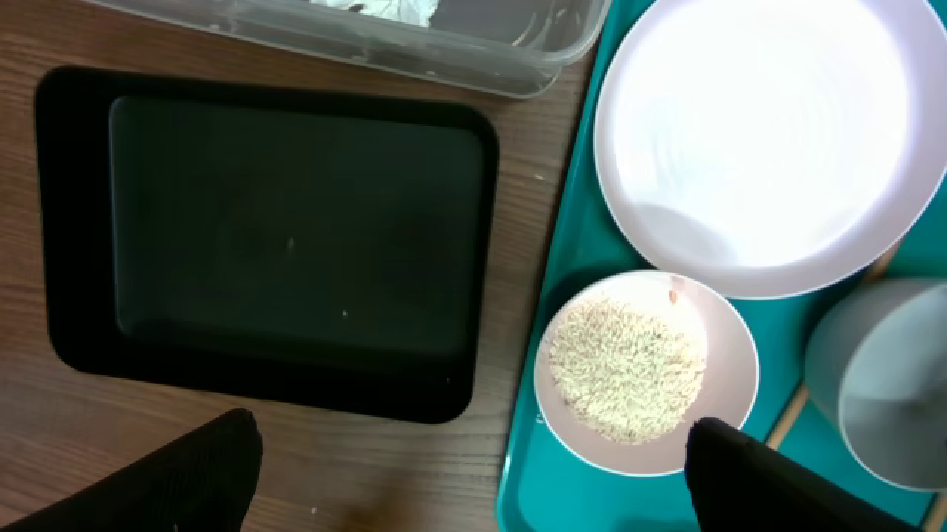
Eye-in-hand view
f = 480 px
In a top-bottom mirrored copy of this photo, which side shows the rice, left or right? Right
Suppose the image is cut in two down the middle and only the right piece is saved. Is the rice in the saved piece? Yes
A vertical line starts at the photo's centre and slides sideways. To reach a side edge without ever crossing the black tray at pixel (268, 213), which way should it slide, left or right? Right
